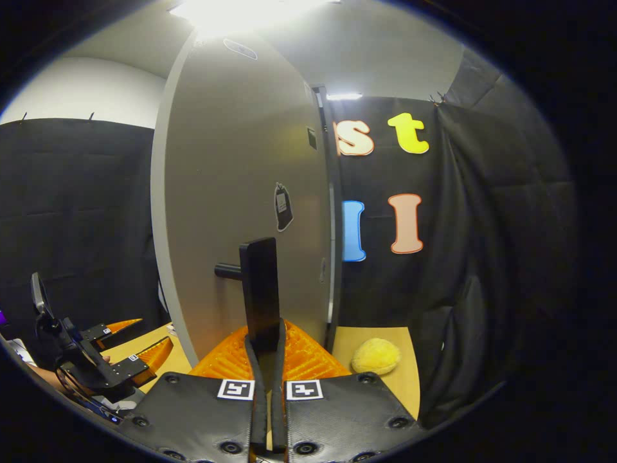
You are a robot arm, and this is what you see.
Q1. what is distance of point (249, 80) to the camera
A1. About 142 millimeters.

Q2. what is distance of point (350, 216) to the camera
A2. About 860 millimeters.

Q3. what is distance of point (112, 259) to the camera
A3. About 794 millimeters.

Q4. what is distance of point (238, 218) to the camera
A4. About 134 millimeters.

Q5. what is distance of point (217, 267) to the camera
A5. About 112 millimeters.

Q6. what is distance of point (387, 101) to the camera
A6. About 906 millimeters.

